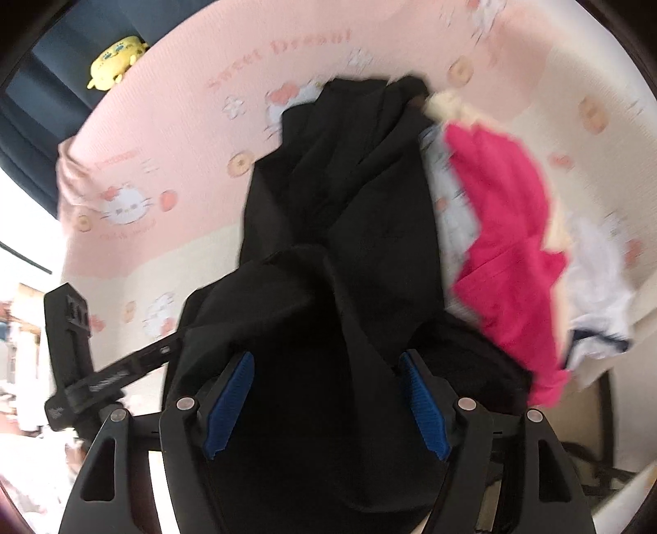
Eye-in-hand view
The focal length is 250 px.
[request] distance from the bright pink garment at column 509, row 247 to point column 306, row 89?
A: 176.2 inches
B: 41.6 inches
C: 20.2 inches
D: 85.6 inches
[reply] C: 20.2 inches
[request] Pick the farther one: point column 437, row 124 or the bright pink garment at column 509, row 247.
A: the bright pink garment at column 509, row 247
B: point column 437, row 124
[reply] B: point column 437, row 124
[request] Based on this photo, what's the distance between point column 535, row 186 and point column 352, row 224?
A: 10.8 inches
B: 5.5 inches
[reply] A: 10.8 inches
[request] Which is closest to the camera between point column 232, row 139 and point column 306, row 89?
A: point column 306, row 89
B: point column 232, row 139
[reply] A: point column 306, row 89
